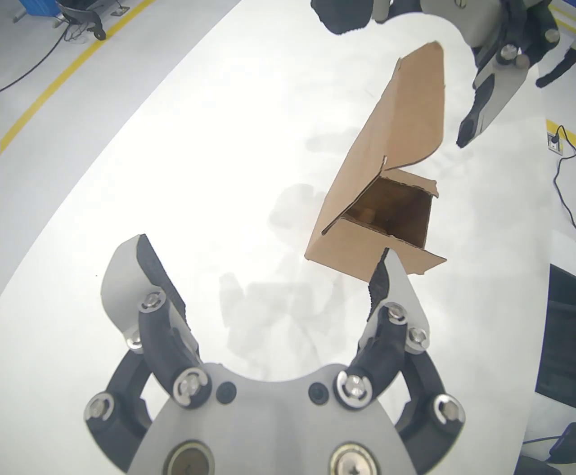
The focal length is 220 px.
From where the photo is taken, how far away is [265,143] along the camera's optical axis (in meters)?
0.278

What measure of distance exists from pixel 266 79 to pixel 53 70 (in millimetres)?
2003

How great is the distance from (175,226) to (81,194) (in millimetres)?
127

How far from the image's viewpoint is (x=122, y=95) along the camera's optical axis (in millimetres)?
1174

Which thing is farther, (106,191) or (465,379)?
(106,191)

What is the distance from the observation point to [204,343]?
8.14 inches

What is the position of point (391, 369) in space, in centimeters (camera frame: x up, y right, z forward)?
(-3.9, 3.5, 6.3)

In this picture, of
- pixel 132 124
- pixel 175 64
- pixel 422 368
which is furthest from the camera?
pixel 175 64

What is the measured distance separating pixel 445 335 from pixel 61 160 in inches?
64.05

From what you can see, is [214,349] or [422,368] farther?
[214,349]

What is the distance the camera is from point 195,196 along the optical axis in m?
0.252

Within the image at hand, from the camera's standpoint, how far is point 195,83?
305 millimetres

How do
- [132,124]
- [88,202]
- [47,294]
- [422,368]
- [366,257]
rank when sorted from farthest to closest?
[132,124] → [88,202] → [47,294] → [366,257] → [422,368]

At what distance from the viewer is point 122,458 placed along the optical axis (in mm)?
51

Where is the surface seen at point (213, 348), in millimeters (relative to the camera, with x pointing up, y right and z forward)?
(-103, -60, 206)

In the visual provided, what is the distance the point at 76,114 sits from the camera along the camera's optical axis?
1146 millimetres

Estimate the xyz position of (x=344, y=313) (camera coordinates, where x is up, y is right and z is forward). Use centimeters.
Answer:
(-7.3, 7.1, 21.9)

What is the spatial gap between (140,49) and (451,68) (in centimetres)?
178.7

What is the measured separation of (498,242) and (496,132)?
0.188 meters

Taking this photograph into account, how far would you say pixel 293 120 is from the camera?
29.1 cm

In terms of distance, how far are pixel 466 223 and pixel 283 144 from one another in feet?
0.817

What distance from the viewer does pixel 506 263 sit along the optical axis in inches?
9.49

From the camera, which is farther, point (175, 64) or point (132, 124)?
point (175, 64)
